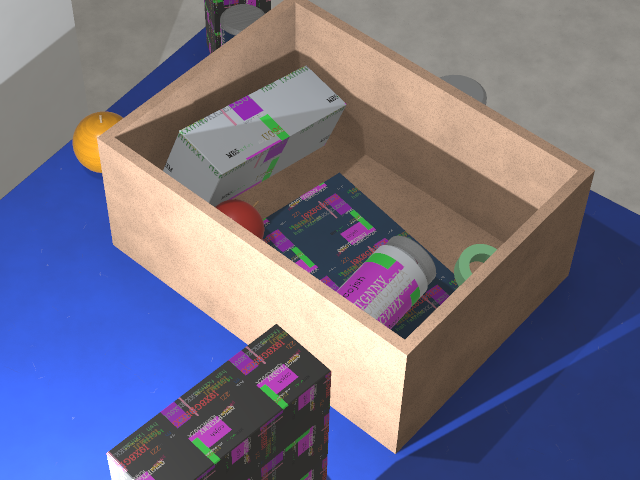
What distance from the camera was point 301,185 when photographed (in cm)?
159.2

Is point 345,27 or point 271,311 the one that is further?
point 345,27

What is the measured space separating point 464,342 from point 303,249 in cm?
23.3

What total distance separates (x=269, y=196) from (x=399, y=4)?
1258 mm

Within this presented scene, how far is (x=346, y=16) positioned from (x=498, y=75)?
1.070 ft

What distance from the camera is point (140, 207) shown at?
143.1 cm

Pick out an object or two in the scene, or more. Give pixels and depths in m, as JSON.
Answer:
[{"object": "box", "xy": [255, 137], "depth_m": 1.469}]

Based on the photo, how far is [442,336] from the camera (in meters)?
1.291

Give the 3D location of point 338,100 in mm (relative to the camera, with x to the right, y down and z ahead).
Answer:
(21, -155, 1550)

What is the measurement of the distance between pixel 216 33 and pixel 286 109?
7.54 inches

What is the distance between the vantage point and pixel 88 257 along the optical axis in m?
1.523

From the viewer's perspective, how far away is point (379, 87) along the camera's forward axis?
1528mm

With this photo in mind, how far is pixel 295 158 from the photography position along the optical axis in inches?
61.34

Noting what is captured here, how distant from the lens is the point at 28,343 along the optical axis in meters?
1.449

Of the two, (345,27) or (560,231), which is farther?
(345,27)

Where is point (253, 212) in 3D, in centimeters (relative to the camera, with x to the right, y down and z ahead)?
(-7.0, -2.9, 146.1)

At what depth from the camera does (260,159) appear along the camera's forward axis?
1473mm

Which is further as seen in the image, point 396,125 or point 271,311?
point 396,125
